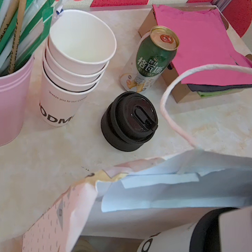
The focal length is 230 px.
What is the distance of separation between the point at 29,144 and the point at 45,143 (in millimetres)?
28

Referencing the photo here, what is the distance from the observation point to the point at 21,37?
0.258 meters

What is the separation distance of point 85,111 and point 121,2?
37.9 centimetres

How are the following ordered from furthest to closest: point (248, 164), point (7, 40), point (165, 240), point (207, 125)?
point (207, 125)
point (7, 40)
point (165, 240)
point (248, 164)

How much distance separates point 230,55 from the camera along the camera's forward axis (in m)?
0.643

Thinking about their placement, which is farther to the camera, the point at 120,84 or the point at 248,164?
the point at 120,84

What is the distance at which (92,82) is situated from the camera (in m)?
0.314

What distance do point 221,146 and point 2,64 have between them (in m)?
0.463

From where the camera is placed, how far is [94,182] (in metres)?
0.109

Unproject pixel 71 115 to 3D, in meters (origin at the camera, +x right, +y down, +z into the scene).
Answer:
(-0.092, -0.016, 0.378)

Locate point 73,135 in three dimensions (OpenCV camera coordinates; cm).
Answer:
(-9.6, 1.6, 40.7)

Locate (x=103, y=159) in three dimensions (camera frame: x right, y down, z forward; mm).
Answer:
(-42, 56, 415)

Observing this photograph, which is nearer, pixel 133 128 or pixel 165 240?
pixel 165 240

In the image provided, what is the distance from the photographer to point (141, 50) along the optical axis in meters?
0.449

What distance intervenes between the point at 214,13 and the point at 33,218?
644mm

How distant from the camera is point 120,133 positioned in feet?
1.331

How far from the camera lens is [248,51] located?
781mm

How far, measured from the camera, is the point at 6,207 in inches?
11.77

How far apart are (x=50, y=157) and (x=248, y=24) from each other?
0.756 metres

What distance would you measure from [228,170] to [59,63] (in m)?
0.208

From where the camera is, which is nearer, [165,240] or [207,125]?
[165,240]

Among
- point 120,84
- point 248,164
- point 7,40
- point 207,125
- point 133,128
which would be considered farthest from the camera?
point 207,125

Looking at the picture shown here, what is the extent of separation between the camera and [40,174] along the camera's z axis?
347mm
